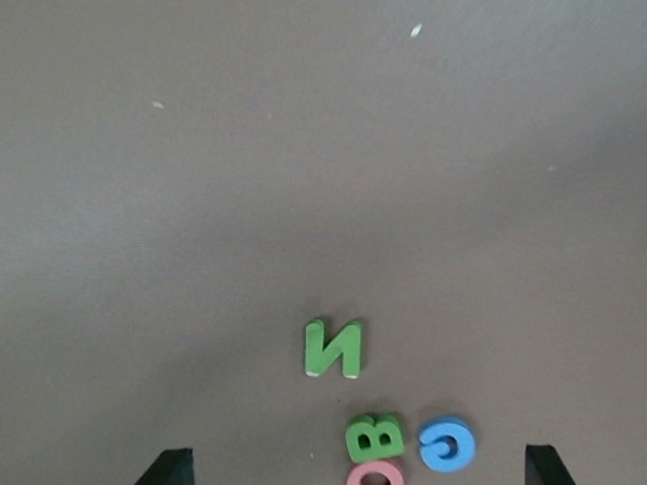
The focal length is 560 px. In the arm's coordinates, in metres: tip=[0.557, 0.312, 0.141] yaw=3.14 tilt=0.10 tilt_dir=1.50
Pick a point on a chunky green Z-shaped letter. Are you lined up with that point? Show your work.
Chunky green Z-shaped letter: at (343, 347)
Going straight down, the gripper lands at: (375, 303)
Offset right in the image ≈ -0.018 m
Offset up in the image ≈ -0.023 m
Image right, in the arm's axes = (cos(yaw), sin(yaw)) = (cos(3.14), sin(3.14)) = (-1.000, 0.002)
Image up, in the arm's axes = (-sin(yaw), cos(yaw)) = (-0.002, -1.000)
Move = offset right * image right + offset up * image up = -0.018 * (-1.000, 0.002) + (-0.023) * (-0.002, -1.000) = (0.018, 0.023) m
Target = tip + move = (0.557, 0.312) + (0.018, 0.023) = (0.575, 0.335) m
Length of the move = sqrt(0.018^2 + 0.023^2) = 0.029 m
Lined up (within 0.02 m)? 0.029 >= 0.02, so no
